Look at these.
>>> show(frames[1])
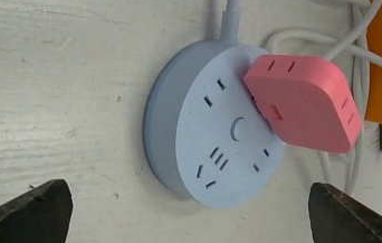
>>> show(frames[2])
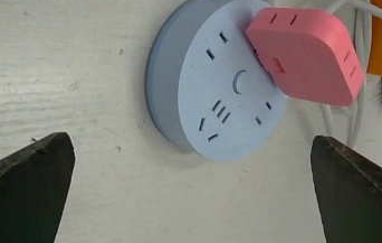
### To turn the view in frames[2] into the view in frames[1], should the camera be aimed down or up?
up

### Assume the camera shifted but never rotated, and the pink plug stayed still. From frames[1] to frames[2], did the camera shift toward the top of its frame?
no

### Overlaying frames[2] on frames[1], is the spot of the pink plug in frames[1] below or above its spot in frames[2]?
below

